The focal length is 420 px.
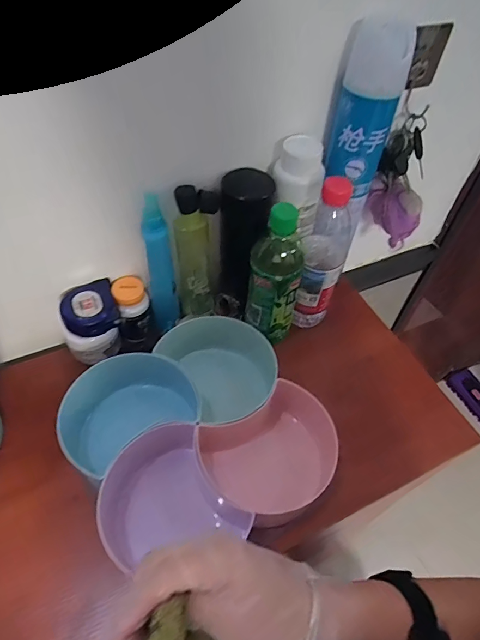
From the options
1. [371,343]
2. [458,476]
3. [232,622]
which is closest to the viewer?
[232,622]

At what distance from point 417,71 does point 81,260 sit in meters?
0.483

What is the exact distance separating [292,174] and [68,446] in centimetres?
40.4

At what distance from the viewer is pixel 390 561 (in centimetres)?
134.6

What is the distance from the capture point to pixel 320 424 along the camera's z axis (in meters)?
0.462

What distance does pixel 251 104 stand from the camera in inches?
21.18

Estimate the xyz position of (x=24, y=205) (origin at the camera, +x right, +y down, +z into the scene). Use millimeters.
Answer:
(-257, -136, 505)

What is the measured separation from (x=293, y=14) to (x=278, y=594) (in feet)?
1.880

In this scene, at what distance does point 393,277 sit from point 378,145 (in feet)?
1.710

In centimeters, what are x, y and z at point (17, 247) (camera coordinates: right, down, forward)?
(-26.9, -8.8, 51.0)

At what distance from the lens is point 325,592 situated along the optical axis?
27.6 cm

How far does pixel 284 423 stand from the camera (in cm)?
52.1

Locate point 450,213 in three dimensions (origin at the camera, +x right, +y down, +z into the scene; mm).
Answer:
(401, -203, 804)

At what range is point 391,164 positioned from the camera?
57.9 centimetres

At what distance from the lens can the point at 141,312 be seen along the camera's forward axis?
560 mm

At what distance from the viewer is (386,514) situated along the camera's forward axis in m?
1.346

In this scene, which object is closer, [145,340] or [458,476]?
[145,340]

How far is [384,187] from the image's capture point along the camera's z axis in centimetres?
60.6

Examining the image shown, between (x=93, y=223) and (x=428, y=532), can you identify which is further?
(x=428, y=532)

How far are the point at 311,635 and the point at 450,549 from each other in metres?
1.320

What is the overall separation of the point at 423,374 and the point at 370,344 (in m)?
0.097

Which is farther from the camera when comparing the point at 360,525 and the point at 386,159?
the point at 360,525

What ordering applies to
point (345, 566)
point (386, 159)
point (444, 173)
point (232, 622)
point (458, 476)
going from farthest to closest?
point (458, 476) > point (345, 566) > point (444, 173) > point (386, 159) > point (232, 622)
